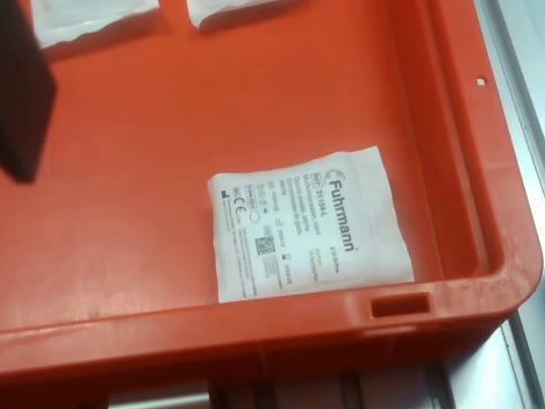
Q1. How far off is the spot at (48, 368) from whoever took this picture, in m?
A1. 0.258 metres

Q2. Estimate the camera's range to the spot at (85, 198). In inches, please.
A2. 14.4 inches

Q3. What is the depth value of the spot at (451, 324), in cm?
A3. 26.0 centimetres

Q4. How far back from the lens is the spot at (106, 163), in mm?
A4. 374 millimetres

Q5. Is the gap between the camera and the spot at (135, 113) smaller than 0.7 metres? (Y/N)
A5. Y

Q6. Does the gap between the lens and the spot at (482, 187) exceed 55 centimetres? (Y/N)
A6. N

